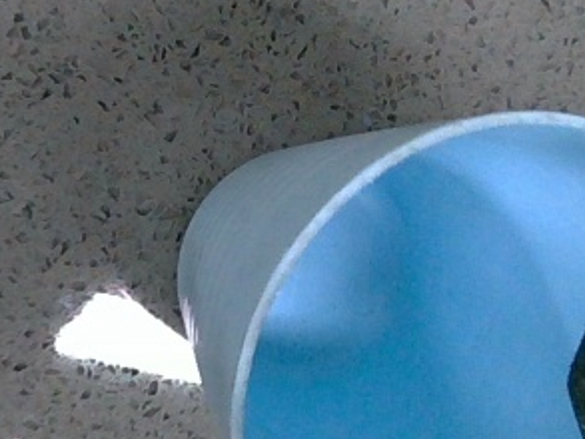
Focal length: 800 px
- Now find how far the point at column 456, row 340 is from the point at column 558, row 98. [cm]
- Roughly 7.4 cm in a straight line.
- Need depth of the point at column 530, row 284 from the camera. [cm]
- The point at column 530, row 284 sits about 15.7 cm away.
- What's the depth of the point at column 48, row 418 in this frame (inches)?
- Somewhere near 6.7 in.
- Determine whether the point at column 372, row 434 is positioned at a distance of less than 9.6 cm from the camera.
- No.
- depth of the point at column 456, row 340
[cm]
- It's roughly 17.1 cm from the lens.
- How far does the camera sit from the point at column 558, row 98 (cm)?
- 20.9 cm or so.
